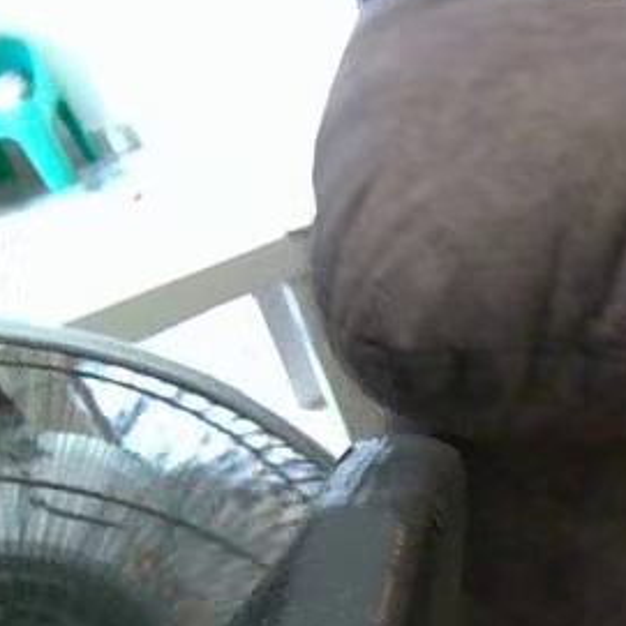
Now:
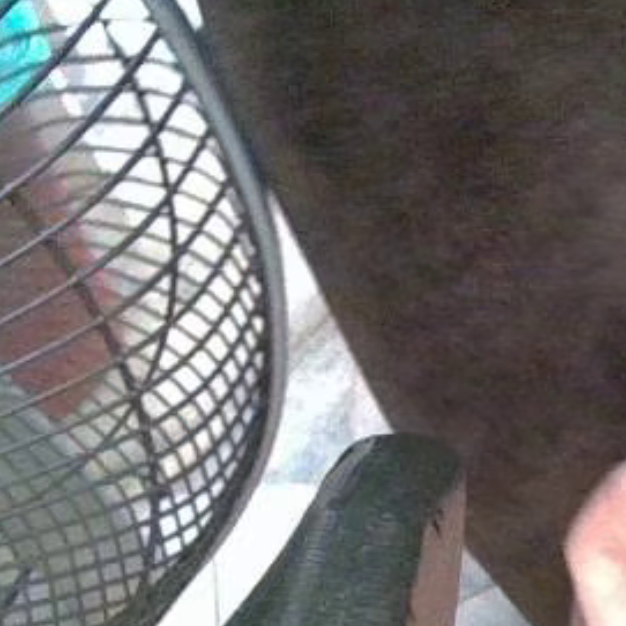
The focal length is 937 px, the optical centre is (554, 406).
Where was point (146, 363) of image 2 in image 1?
out of view
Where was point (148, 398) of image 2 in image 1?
out of view
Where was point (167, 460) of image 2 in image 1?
out of view
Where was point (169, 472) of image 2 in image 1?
out of view
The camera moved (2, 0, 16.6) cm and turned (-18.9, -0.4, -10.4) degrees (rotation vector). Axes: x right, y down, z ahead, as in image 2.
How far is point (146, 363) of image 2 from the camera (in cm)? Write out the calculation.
Match in image 1: out of view, so can't triangulate
Depth by eye ≈ 23.9 cm
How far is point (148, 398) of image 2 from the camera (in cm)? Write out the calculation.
Match in image 1: out of view, so can't triangulate
Depth by eye ≈ 24.9 cm
